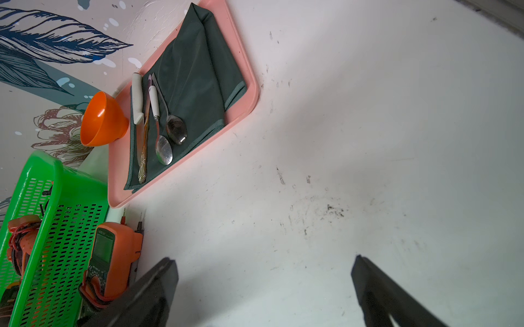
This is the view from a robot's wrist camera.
> To push the orange multimeter located at (117, 244) away from the gripper, which side of it should your hand go on, right or left, as seen from the camera?
right
> Where should a text box go to avoid covering the pink tray located at (119, 195), right or left?
right
